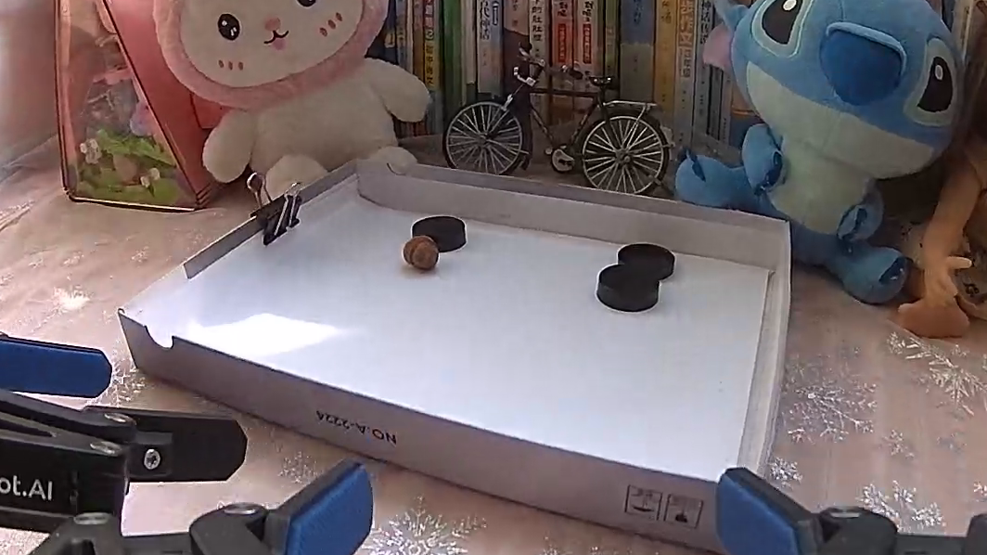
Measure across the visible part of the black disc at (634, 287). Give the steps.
Actual span ≈ 3.3 cm
Opposite edges: (596, 287), (658, 287)
Apparent span = 658 − 596 = 62 px
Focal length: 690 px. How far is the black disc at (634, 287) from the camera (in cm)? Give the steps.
Distance = focal length × actual span ÷ apparent span = 690 × 3.3 ÷ 62 = 36.7 cm
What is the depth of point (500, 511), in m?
0.250
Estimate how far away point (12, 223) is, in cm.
47.3
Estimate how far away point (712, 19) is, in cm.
47.7
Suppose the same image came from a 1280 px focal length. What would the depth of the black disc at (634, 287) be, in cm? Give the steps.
Distance = focal length × actual span ÷ apparent span = 1280 × 3.3 ÷ 62 = 68.1 cm
